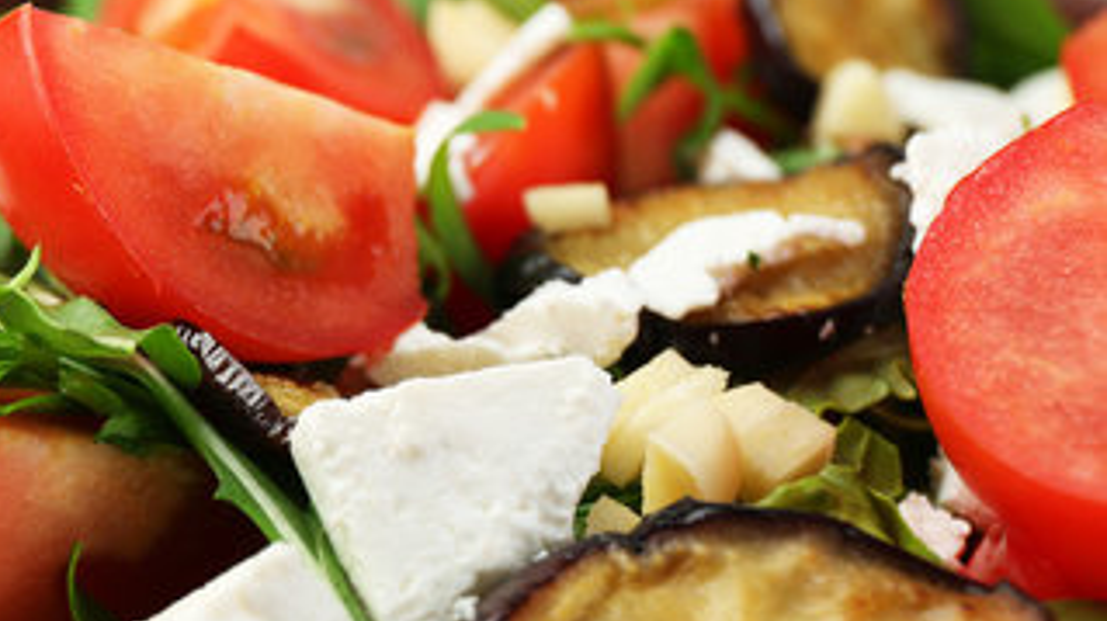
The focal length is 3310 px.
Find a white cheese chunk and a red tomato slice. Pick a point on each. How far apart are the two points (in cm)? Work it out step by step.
White cheese chunk: pixel (449, 490), depth ≈ 33.3 cm
Red tomato slice: pixel (192, 189), depth ≈ 36.6 cm
Gap across the image ≈ 4.1 cm
Depth gap = 36.6 − 33.3 = 3.3 cm
Distance = √(gap across the image² + depth gap²) = √(4.1² + 3.3²) = 5.3 cm
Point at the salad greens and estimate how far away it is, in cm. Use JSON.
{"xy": [53, 359], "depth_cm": 35.4}
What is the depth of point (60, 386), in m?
0.353
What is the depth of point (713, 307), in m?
0.378
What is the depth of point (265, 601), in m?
0.314
